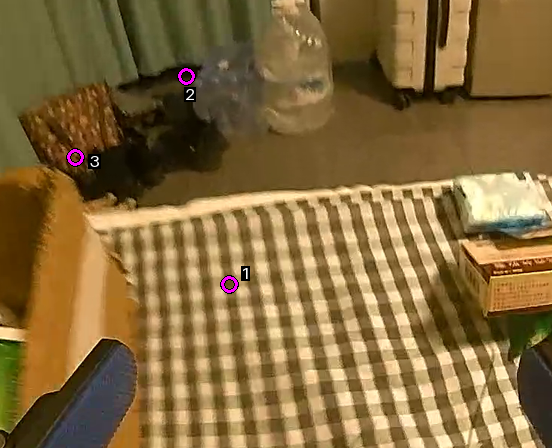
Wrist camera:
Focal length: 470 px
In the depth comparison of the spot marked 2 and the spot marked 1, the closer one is the spot marked 1.
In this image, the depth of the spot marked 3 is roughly 4.6 feet.
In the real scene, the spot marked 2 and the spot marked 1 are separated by 5.7 feet, point to point.
